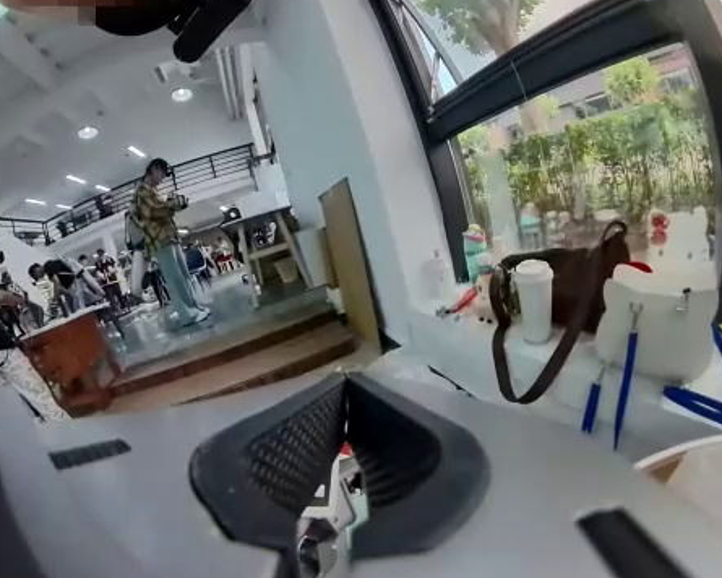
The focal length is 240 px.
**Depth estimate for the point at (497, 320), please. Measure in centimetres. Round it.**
65cm

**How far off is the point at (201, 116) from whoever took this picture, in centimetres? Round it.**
470cm

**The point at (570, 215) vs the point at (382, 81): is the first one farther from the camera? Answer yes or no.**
no

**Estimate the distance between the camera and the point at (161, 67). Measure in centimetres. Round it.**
292cm

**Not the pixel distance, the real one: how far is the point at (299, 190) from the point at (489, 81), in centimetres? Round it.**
203cm

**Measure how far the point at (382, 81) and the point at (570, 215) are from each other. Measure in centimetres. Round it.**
85cm

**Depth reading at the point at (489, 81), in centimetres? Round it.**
53cm

